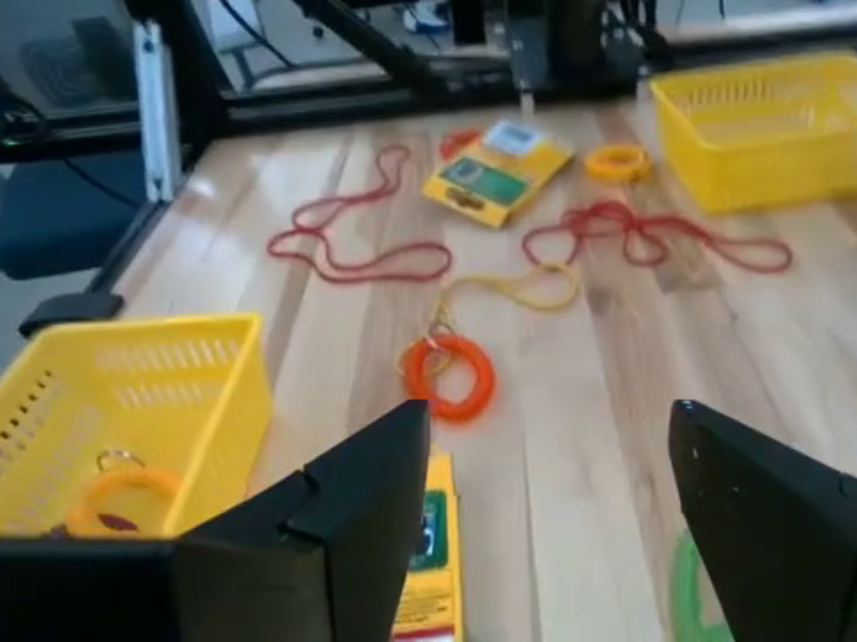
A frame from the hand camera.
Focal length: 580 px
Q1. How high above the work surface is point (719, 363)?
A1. 0.0 cm

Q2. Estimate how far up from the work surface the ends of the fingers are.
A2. 14.1 cm

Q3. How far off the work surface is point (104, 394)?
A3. 2.1 cm

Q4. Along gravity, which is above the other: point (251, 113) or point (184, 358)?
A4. point (184, 358)

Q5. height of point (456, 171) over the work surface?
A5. 1.8 cm

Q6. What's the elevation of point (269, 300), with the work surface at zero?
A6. 0.0 cm

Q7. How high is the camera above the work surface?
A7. 23.1 cm

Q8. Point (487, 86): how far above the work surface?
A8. 1.9 cm

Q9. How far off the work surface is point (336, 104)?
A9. 1.5 cm

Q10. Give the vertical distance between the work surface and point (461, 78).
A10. 2.3 cm

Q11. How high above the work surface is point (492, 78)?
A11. 2.1 cm

